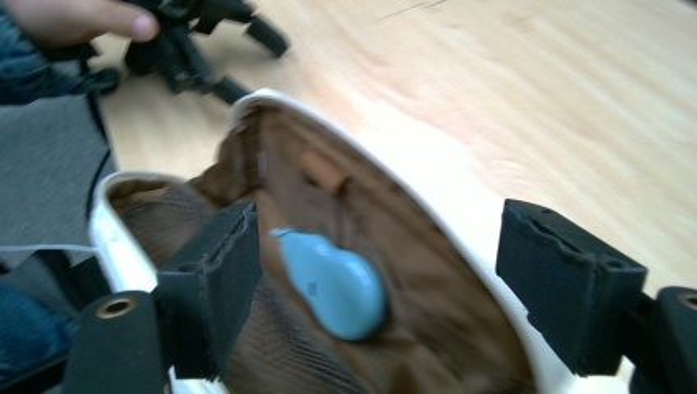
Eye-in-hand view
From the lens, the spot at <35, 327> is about 0.254 m away.
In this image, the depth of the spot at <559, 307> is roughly 0.075 m.
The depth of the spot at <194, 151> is 0.301 m.
